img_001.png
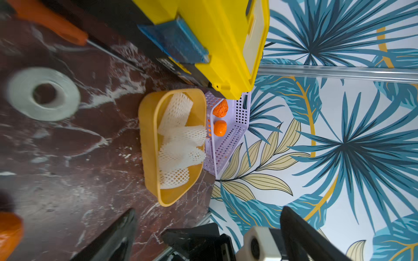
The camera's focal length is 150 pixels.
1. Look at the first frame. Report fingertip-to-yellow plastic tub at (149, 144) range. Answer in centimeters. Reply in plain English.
Something like 20.8 centimetres.
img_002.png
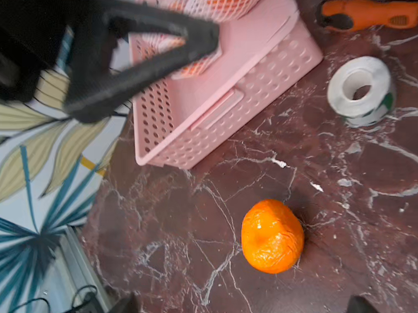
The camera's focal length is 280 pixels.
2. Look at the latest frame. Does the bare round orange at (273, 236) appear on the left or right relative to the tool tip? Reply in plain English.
Right!
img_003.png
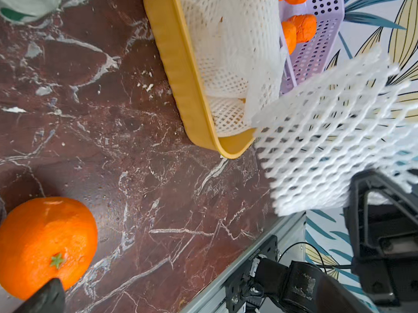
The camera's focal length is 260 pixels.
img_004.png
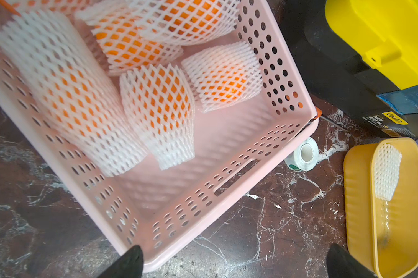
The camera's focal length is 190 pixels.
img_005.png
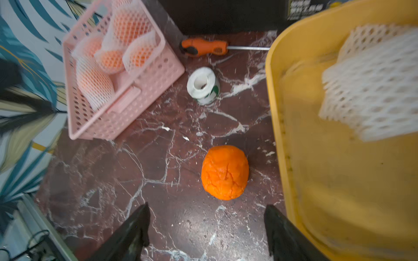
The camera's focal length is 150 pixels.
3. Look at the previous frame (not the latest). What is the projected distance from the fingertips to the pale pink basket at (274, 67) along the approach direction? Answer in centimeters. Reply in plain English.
Roughly 21.1 centimetres.
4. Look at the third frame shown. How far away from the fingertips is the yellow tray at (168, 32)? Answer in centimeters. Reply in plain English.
roughly 24.4 centimetres
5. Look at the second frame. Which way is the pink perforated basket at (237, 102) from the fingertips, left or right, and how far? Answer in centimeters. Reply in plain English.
For the pink perforated basket at (237, 102): 0.5 centimetres to the left.
